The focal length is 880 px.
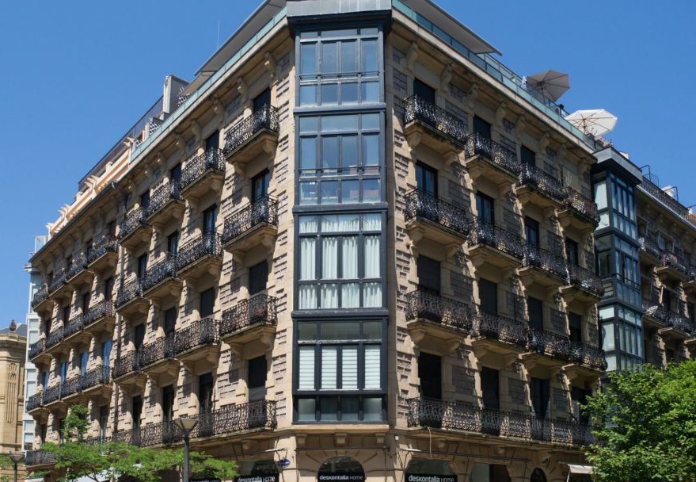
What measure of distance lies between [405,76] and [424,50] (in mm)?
1316

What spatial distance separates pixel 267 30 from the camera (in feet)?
100.0

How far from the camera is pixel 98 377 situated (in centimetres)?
3959

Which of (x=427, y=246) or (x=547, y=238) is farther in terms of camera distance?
(x=547, y=238)

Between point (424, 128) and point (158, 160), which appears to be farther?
point (158, 160)

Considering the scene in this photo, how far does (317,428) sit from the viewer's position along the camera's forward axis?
25.4 m

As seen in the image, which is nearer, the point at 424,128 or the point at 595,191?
the point at 424,128

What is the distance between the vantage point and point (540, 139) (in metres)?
36.1

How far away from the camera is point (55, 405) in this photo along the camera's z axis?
149 feet

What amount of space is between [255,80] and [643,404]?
59.2 feet

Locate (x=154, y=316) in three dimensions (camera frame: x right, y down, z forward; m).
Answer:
(-7.95, 3.10, 35.98)

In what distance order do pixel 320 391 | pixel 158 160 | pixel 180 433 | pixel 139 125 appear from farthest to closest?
1. pixel 139 125
2. pixel 158 160
3. pixel 180 433
4. pixel 320 391

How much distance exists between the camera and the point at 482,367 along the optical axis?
30.1 metres

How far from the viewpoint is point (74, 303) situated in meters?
46.3

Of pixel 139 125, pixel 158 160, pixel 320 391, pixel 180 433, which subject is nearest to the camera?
pixel 320 391

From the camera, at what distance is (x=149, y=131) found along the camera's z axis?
136 ft

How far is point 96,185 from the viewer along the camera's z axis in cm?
4909

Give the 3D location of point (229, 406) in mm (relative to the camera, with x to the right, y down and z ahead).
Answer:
(-3893, 5402, 28779)

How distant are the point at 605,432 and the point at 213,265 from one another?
50.3 feet

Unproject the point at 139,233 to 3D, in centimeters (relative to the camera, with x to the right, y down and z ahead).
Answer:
(-906, -33, 3798)

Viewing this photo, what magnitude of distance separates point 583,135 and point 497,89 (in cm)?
784

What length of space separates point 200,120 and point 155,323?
850 cm

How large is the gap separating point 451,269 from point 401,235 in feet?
9.56
